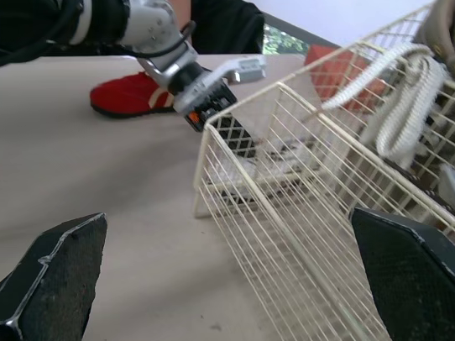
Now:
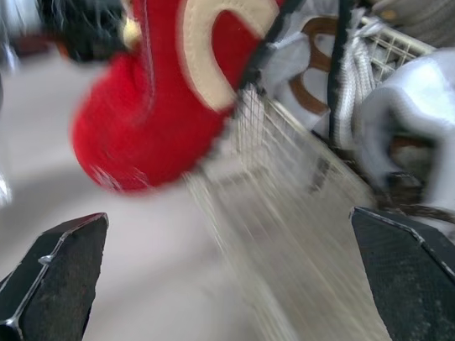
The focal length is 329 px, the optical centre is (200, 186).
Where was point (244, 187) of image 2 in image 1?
[265, 223]
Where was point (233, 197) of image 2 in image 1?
[255, 232]
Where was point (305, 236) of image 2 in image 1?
[333, 280]
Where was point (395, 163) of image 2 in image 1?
out of view
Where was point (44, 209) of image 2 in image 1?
[38, 222]
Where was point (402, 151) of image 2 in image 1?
out of view
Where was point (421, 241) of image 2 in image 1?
on the gripper
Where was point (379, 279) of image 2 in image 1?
on the gripper
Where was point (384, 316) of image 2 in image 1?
on the gripper
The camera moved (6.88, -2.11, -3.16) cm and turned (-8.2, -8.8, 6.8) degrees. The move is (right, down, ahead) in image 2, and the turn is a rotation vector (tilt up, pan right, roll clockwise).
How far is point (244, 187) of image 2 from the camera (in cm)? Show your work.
Match in image 1: (265, 223)
Lens distortion: small
Without the rotation = (265, 223) rotated by (8.2, 8.8, -6.8) degrees = (320, 165)
Shift in x = 320 - 244 = 76 px
Pixels from centre = 320 - 200 = 120 px
Depth = (focal length · move right - pixels from centre · move ahead) / shift = (329 · 6.88 - 120 · (-3.16)) / 76 = (2263.52 - (-379.2)) / 76 = 2642.72 / 76 = 34.8 cm
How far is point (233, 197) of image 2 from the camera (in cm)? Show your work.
Match in image 1: (255, 232)
Lens distortion: small
Without the rotation = (255, 232) rotated by (8.2, 8.8, -6.8) degrees = (310, 175)
Shift in x = 310 - 233 = 77 px
Pixels from centre = 310 - 200 = 110 px
Depth = (focal length · move right - pixels from centre · move ahead) / shift = (329 · 6.88 - 110 · (-3.16)) / 77 = (2263.52 - (-347.6)) / 77 = 2611.12 / 77 = 33.9 cm
